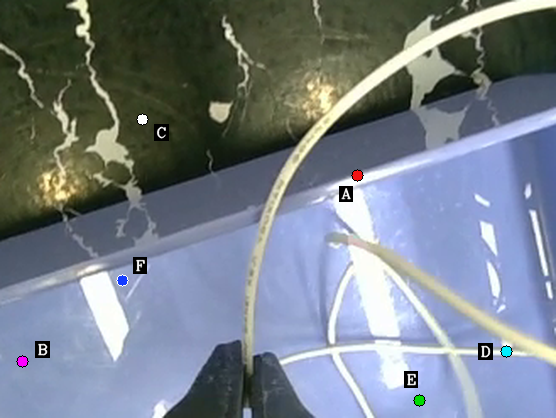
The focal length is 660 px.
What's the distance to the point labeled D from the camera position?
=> 19.0 centimetres
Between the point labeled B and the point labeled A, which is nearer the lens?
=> The point labeled A
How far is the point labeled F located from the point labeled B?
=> 3.7 centimetres
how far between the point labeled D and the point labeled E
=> 2.9 centimetres
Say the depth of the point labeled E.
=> 19.0 centimetres
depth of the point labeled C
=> 17.6 centimetres
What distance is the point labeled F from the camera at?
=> 17.7 centimetres
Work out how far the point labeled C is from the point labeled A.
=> 8.4 centimetres
